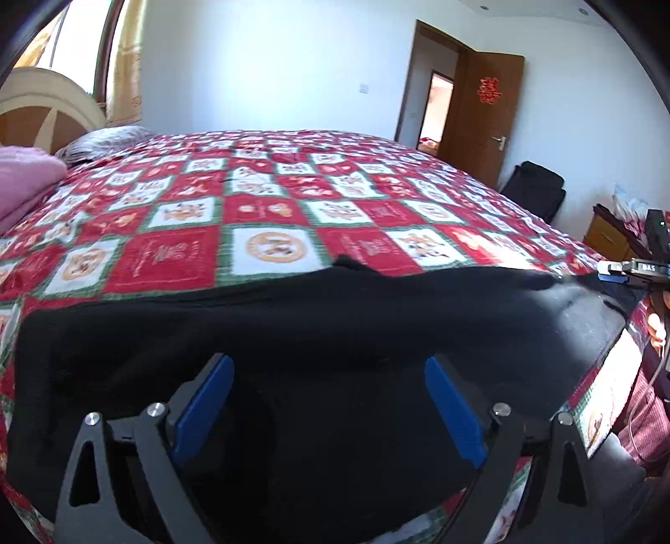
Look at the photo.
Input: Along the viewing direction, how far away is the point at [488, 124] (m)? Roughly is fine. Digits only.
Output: 1.87
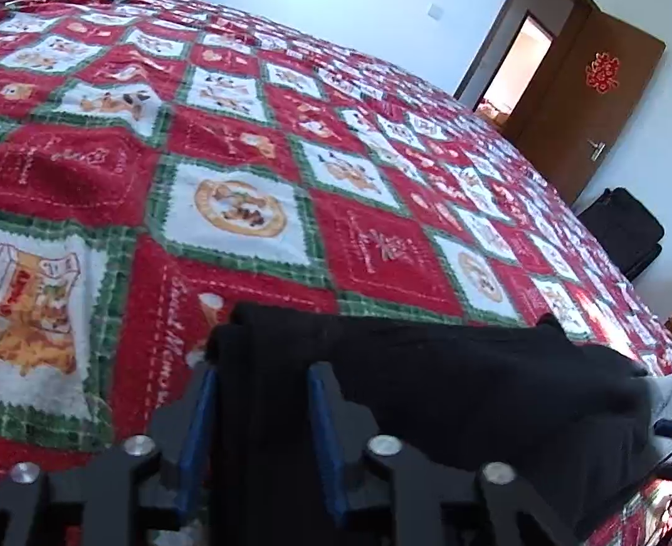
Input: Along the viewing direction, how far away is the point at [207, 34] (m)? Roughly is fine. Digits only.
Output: 0.50
